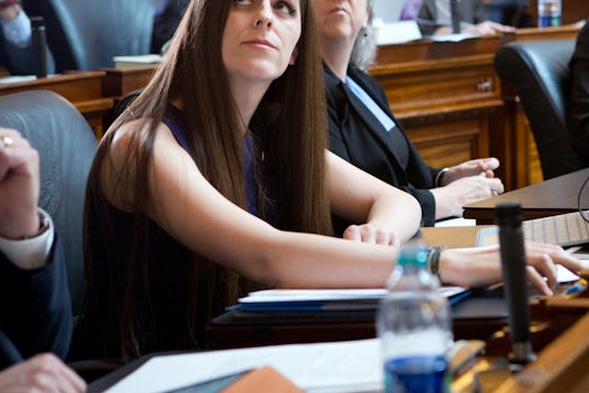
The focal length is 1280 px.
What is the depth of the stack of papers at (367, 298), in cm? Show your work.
Edges: (238, 300), (466, 295)
Real size across the line of sight ≈ 32.1 cm
Size in pixels = √((466 − 238)² + (300 − 295)²) = 228 px
Depth = focal length × real size / size in pixels = 1280 × 32.1 / 228 = 180.2 cm
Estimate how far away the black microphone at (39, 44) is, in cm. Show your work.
Edges: (36, 17), (42, 78)
Real size across the line of sight ≈ 18.5 cm
Size in pixels = √((42 − 36)² + (78 − 17)²) = 61 px
Depth = focal length × real size / size in pixels = 1280 × 18.5 / 61 = 388.2 cm
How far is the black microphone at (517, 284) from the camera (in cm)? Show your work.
Edges: (507, 202), (524, 364)
Real size across the line of sight ≈ 19.6 cm
Size in pixels = √((524 − 507)² + (364 − 202)²) = 163 px
Depth = focal length × real size / size in pixels = 1280 × 19.6 / 163 = 153.9 cm
